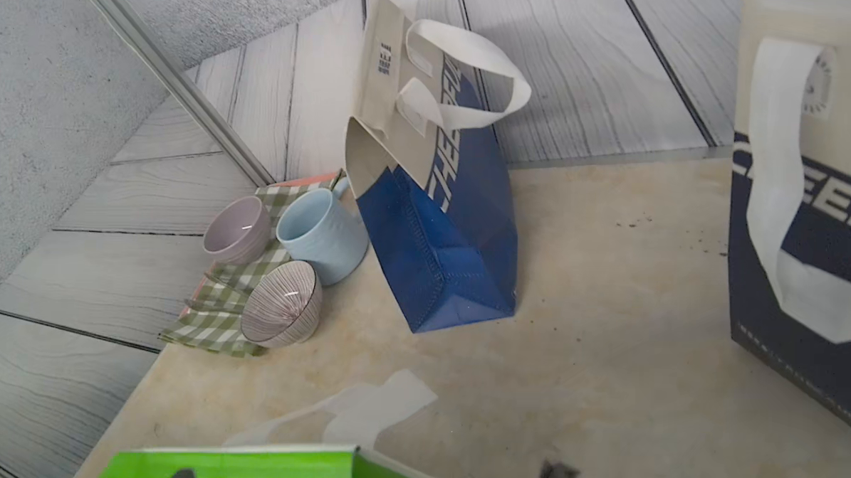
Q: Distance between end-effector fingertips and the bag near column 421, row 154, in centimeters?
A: 29.9 centimetres.
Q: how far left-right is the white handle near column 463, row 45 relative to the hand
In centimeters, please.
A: Right 7.4 centimetres.
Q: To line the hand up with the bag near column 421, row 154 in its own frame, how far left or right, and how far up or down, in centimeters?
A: Right 3.5 centimetres and down 4.9 centimetres.
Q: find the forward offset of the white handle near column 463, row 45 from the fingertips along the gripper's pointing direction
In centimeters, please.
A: 35.4 centimetres.
